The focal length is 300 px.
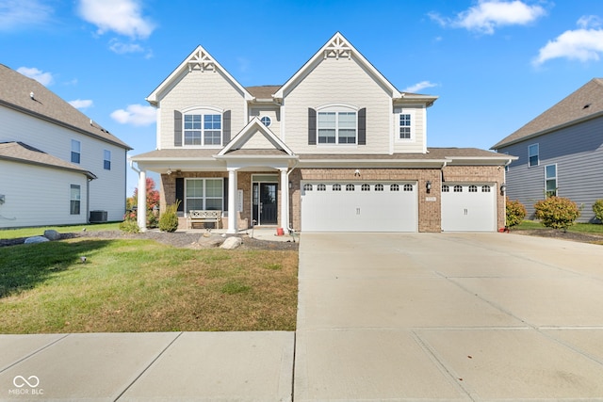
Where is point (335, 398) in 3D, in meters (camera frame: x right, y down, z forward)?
(0.28, 1.60, 2.46)

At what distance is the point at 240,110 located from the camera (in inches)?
590

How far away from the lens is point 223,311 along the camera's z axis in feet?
14.0

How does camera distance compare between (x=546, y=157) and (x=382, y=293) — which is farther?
(x=546, y=157)

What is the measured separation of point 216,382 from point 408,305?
9.95 ft

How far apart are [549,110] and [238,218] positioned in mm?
23571

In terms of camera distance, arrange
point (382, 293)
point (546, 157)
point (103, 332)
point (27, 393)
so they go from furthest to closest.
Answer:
point (546, 157) → point (382, 293) → point (103, 332) → point (27, 393)

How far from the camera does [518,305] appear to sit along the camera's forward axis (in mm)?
4574

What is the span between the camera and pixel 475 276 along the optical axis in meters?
6.23

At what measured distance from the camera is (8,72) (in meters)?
18.7

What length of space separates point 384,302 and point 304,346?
1.86 meters

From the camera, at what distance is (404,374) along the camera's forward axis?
9.14ft

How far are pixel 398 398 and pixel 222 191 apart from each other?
1366 cm

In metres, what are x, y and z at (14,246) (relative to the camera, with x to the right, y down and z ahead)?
(-8.52, 1.34, 9.05)

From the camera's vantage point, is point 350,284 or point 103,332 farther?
point 350,284

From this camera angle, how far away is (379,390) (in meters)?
2.56

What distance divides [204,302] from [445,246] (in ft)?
26.8

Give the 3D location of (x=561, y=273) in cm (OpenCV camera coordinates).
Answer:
(551, 154, 647)

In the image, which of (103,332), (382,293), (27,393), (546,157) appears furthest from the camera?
(546,157)

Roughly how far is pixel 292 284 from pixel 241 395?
121 inches

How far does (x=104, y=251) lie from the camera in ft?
27.2

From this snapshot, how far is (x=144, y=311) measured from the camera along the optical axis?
4.21 m

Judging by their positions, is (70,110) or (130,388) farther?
(70,110)
